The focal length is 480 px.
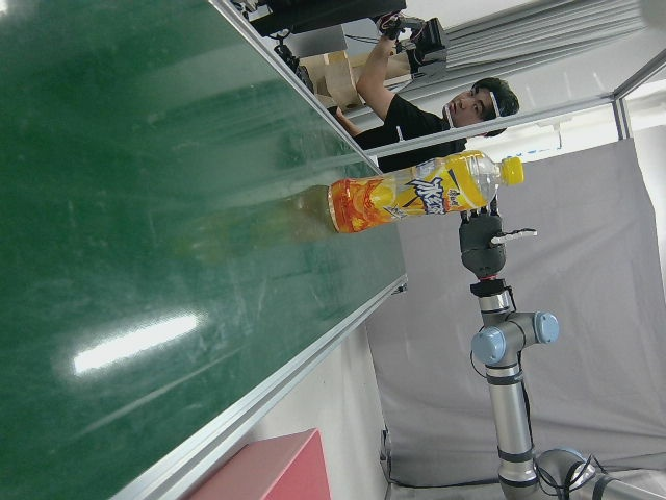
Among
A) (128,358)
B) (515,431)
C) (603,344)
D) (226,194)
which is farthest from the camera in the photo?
(603,344)

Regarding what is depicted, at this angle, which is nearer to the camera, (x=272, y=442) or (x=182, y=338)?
(x=182, y=338)

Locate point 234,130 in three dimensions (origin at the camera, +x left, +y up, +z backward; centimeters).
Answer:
(8.1, 9.6, -38.8)

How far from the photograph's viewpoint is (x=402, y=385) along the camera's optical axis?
167.3 centimetres

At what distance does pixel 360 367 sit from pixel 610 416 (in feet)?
2.658

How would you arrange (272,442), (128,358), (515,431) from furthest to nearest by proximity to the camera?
(515,431) → (272,442) → (128,358)

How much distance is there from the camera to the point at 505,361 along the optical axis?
111.5 cm

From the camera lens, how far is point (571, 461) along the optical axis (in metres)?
1.177

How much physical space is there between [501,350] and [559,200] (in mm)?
671

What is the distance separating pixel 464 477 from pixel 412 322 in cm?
52.4

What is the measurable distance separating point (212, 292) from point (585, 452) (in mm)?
1640

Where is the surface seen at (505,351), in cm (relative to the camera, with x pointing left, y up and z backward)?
(-39.5, -23.6, -111.3)

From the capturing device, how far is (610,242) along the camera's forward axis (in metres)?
1.502

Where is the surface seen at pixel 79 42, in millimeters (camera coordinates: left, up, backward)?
(123, 100, -231)

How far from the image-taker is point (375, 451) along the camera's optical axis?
57.52 inches

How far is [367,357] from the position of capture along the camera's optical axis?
1624 mm

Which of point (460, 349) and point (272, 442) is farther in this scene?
point (460, 349)

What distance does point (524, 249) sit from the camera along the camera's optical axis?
1559 mm

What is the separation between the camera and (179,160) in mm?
293

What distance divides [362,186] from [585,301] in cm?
123.4

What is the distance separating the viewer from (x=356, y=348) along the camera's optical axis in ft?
4.841

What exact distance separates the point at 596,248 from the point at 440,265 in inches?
19.12
